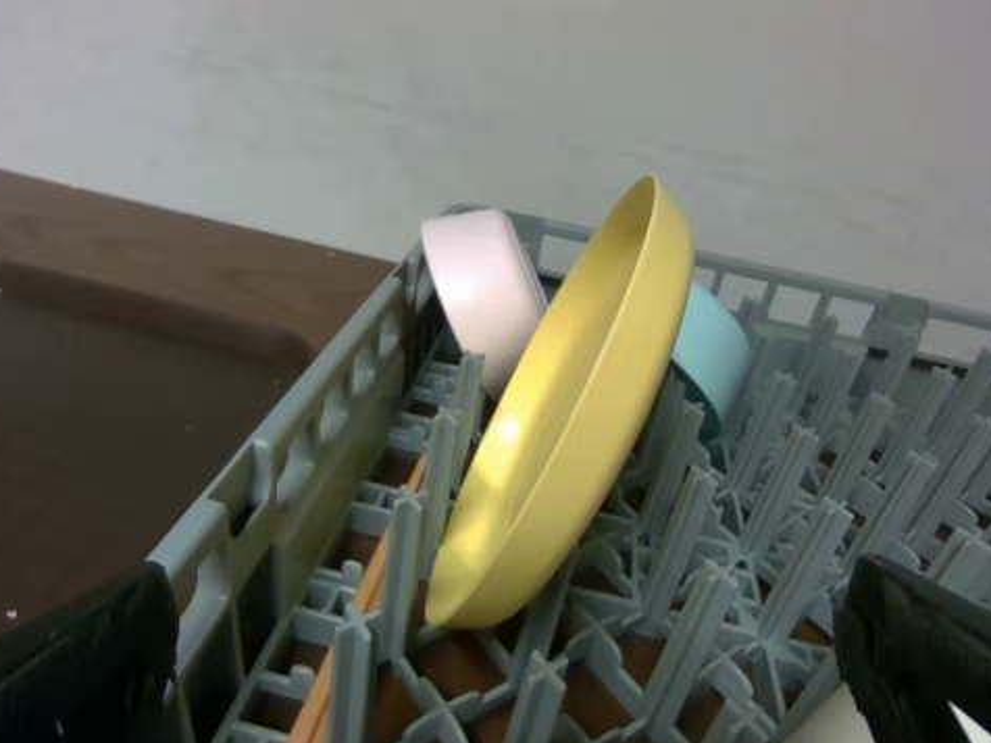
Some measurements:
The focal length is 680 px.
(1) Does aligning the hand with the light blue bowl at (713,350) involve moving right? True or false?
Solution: true
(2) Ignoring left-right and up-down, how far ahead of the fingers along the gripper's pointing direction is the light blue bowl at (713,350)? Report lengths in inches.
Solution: about 10.2 in
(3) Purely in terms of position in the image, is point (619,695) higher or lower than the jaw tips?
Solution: lower
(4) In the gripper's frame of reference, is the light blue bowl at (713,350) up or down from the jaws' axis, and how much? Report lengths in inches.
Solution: 2.6 in down
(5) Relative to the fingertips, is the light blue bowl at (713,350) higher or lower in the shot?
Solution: higher
